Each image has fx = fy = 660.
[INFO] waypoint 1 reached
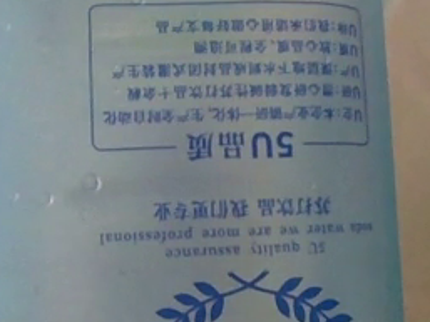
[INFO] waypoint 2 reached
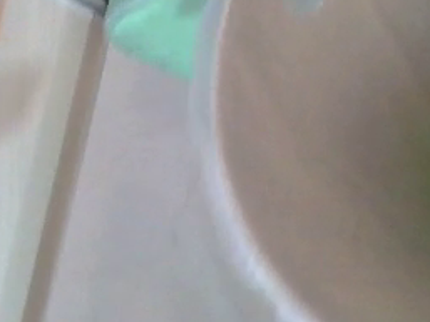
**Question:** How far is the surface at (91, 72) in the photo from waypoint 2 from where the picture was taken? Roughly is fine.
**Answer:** 87 cm

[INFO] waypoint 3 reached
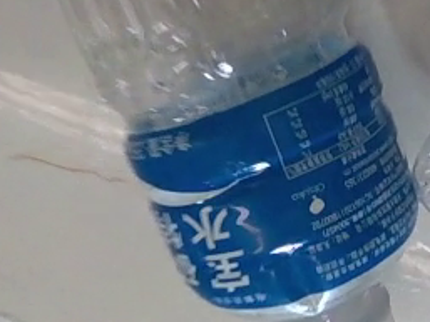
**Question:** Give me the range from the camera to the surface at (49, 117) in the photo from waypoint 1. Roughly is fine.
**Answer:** 7 cm

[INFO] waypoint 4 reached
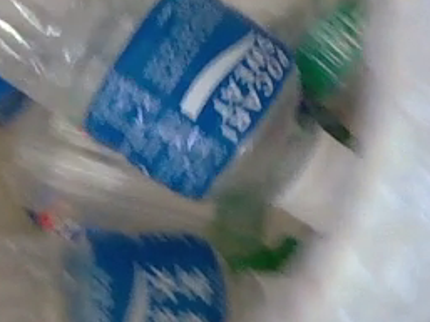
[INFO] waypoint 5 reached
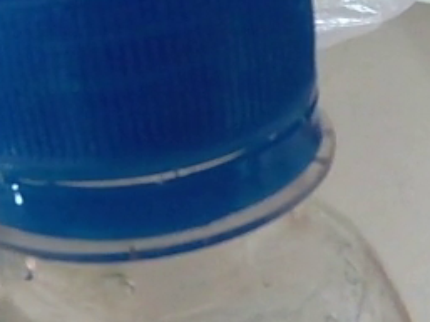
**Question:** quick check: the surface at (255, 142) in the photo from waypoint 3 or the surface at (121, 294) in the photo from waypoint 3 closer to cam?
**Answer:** the surface at (255, 142) in the photo from waypoint 3

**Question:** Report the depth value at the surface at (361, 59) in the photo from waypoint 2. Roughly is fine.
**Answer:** 34 cm

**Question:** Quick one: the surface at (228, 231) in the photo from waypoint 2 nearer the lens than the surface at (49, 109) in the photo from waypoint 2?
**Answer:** yes

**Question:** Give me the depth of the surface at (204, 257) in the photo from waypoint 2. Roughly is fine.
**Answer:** 64 cm

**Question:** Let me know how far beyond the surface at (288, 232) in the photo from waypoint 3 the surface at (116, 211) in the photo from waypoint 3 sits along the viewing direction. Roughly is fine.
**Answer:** 8 cm

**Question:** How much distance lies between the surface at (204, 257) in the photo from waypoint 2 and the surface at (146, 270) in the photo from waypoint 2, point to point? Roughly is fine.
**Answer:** 8 cm

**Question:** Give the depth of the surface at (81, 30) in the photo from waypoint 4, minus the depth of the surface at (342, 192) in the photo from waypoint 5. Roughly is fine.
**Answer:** -29 cm

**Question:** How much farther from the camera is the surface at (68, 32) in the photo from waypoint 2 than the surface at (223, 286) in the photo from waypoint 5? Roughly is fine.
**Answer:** 83 cm

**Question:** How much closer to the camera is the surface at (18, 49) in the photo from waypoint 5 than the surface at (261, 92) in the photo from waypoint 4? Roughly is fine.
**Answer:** 15 cm

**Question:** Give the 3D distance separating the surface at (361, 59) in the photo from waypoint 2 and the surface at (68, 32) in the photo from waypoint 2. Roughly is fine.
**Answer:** 63 cm

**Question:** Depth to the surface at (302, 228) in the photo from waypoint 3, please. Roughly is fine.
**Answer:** 14 cm

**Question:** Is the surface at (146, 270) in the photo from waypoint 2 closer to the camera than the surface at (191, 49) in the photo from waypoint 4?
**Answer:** no

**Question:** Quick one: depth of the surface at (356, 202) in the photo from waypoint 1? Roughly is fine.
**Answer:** 7 cm

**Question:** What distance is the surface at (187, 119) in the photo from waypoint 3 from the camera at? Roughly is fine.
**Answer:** 14 cm

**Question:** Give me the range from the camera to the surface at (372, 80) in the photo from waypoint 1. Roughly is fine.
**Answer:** 8 cm

